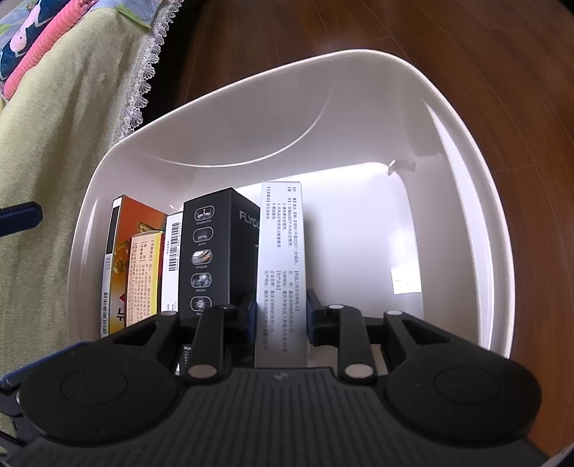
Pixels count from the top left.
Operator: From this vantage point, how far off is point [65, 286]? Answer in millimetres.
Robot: about 303 mm
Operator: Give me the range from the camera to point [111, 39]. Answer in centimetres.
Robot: about 41 cm
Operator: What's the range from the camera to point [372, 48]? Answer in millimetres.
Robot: about 477 mm
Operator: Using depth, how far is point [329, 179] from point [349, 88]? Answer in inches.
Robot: about 4 in
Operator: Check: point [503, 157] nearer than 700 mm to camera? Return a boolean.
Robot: true
